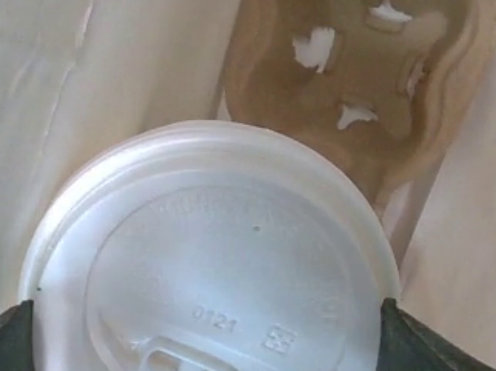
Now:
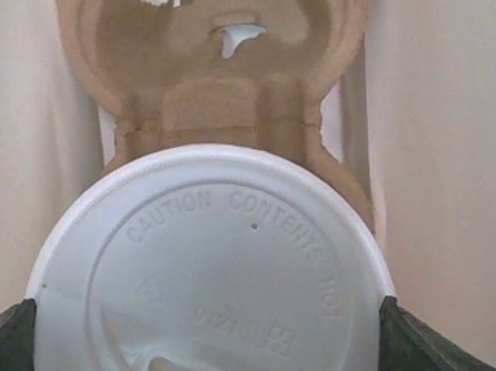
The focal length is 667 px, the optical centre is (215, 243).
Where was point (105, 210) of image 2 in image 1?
moved
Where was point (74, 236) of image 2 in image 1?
moved
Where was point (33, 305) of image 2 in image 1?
on the gripper
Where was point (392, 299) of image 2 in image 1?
on the gripper
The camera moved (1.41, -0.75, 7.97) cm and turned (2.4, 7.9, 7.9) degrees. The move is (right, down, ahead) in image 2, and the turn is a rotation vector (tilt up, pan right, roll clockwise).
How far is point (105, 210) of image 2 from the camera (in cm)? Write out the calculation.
In image 1: it moved, so can't triangulate
Estimated depth ≈ 13.5 cm
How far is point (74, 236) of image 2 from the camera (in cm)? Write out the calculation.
In image 1: it moved, so can't triangulate
Estimated depth ≈ 13.7 cm
